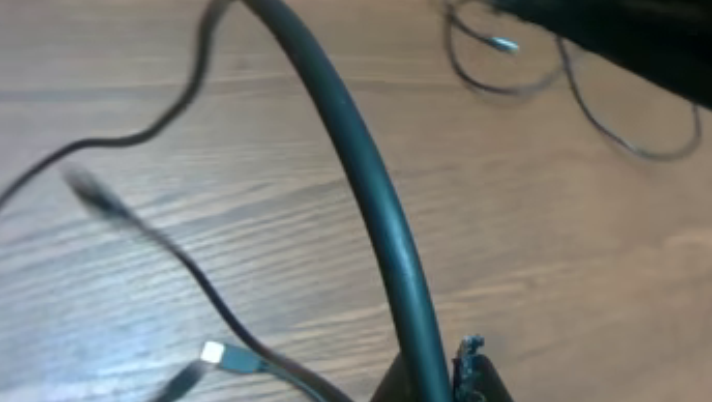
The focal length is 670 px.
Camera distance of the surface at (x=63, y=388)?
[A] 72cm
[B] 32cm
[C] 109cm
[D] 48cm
[D]
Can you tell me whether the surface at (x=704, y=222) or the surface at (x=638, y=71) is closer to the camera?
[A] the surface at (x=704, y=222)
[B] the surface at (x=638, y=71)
[B]
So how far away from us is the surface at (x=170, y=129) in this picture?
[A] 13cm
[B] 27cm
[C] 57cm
[C]
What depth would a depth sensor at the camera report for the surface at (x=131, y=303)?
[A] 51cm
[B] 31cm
[A]
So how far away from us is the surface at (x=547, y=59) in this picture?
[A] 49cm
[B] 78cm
[B]
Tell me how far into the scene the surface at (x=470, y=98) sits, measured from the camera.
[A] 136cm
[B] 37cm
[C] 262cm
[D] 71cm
[D]
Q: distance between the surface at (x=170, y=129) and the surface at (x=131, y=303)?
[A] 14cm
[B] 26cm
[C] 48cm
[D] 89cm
[A]
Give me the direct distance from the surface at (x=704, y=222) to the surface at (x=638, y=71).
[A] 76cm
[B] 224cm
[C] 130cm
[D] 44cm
[A]
